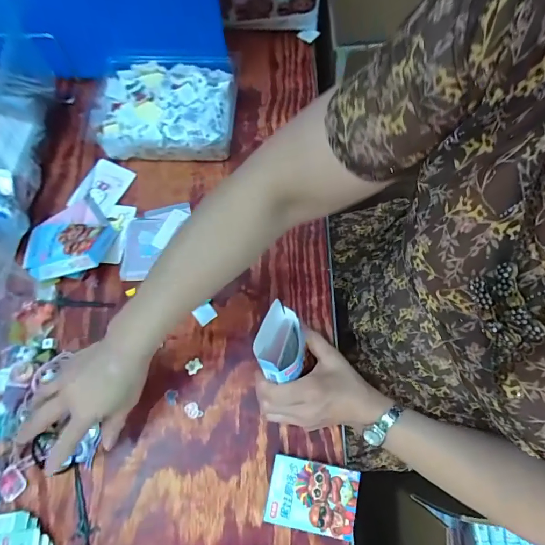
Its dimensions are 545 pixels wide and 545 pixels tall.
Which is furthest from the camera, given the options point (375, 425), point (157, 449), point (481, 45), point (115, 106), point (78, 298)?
point (115, 106)

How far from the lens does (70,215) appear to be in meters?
0.56

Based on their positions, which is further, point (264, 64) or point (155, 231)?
point (264, 64)

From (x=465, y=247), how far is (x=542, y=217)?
0.05 meters

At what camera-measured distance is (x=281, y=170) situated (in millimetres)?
321

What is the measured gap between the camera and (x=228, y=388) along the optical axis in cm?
46.5

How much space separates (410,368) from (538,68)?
320mm

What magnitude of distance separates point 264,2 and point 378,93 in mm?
508

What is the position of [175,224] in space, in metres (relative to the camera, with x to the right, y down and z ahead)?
(-0.134, -0.065, 0.545)

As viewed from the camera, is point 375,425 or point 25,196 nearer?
point 375,425

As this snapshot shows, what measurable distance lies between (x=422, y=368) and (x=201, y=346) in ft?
0.86

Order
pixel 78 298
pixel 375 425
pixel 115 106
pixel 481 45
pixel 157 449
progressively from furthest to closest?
pixel 115 106, pixel 78 298, pixel 157 449, pixel 375 425, pixel 481 45

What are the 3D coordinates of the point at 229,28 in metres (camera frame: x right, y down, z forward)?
(-0.074, -0.423, 0.701)

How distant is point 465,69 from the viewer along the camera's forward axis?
0.21 metres

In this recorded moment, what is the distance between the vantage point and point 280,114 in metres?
0.62

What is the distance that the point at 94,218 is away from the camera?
21.85 inches

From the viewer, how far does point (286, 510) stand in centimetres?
38.9

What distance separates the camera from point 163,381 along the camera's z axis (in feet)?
1.56

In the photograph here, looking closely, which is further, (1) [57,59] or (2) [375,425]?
(1) [57,59]

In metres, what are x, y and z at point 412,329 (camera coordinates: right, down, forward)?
(0.151, 0.062, 0.412)

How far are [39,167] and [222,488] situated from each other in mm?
515

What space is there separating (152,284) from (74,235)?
0.762ft

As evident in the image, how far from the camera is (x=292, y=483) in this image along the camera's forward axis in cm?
39.6
